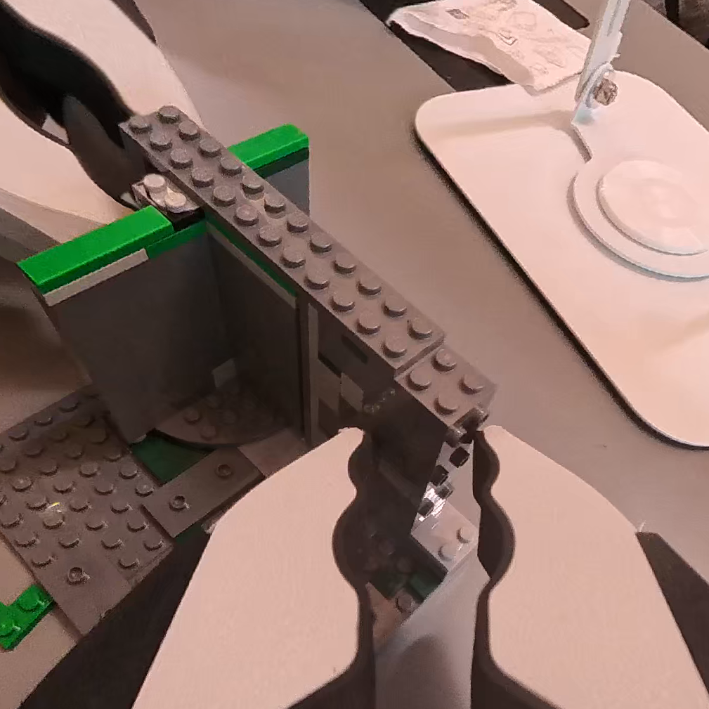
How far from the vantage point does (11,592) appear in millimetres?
159

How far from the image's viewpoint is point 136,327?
15.8 centimetres

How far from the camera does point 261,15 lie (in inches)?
14.39

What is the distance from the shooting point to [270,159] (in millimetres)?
167

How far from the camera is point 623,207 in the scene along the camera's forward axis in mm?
270

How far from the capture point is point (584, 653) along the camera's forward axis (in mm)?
63

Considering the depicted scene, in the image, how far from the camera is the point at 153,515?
169 millimetres

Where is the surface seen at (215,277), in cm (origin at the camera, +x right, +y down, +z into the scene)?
(-3.5, -1.7, 16.6)

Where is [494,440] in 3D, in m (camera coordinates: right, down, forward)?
(0.030, 0.019, 0.114)

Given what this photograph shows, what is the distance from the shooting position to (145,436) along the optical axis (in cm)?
18.7

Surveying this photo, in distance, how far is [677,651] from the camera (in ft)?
0.204
